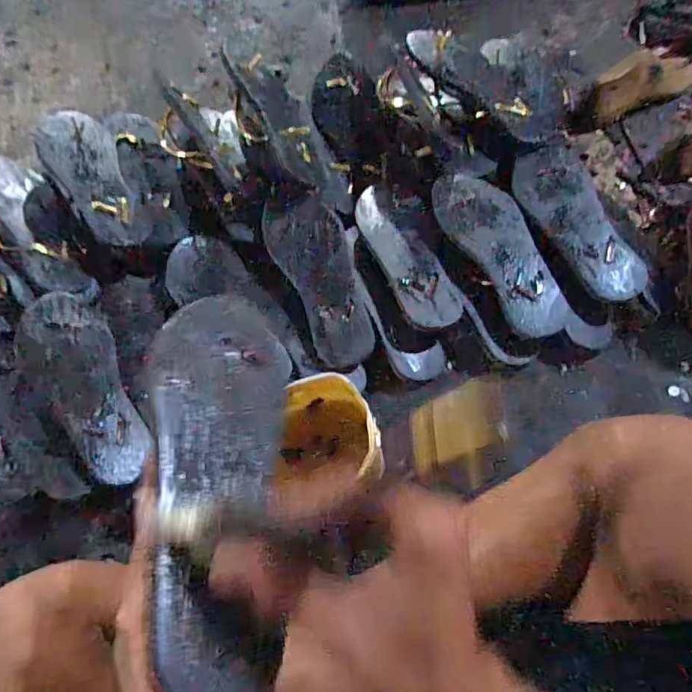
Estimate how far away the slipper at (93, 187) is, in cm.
70.2
